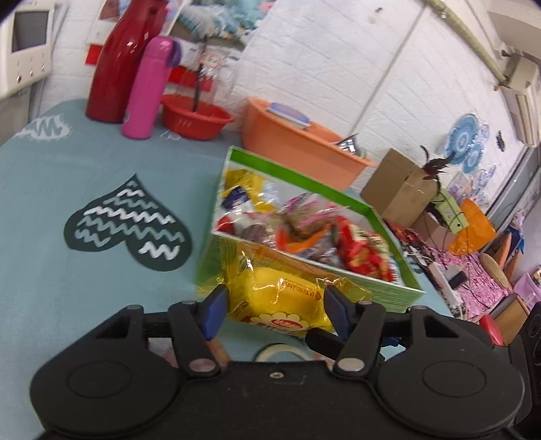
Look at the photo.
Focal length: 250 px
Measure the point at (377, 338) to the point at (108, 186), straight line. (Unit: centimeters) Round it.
33 cm.

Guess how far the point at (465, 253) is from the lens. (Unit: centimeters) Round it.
114 cm.

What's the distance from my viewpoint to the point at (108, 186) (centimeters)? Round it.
27 cm.

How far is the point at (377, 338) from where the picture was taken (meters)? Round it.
0.07 m.

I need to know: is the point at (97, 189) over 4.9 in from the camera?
Yes.

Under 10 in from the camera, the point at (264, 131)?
No.

